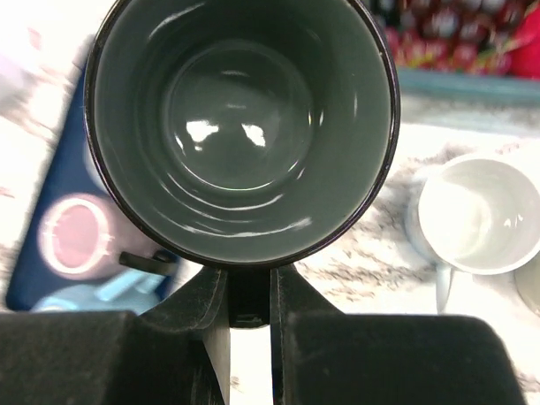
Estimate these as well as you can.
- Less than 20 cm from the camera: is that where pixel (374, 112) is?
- Yes
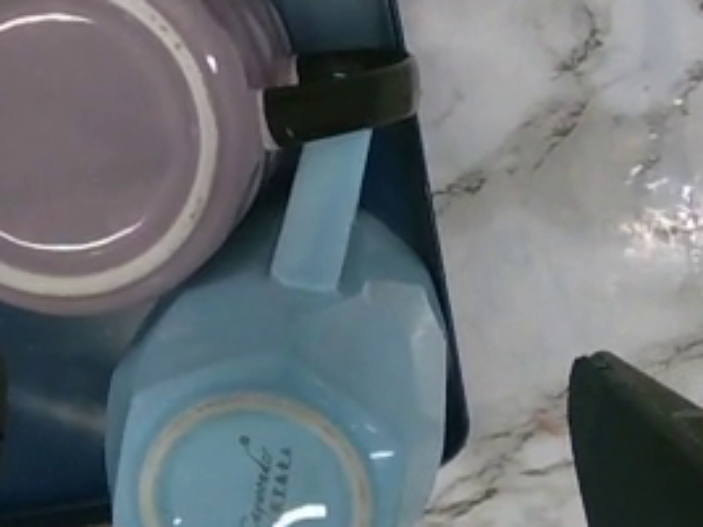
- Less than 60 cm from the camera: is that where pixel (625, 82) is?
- Yes
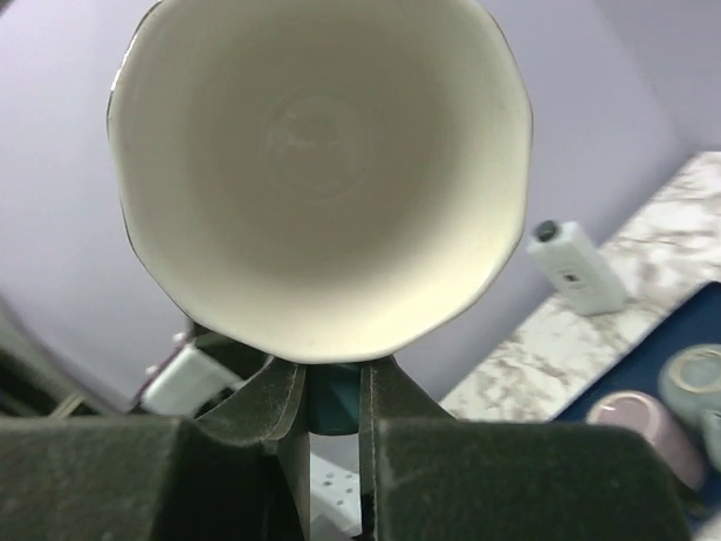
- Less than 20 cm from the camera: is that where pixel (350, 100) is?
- Yes
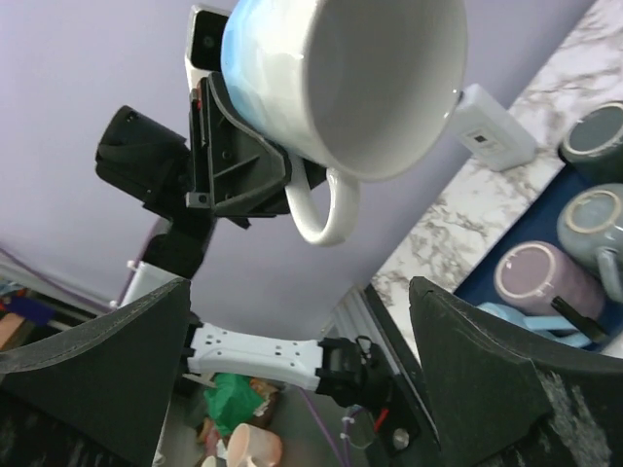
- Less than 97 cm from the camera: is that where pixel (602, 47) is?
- Yes
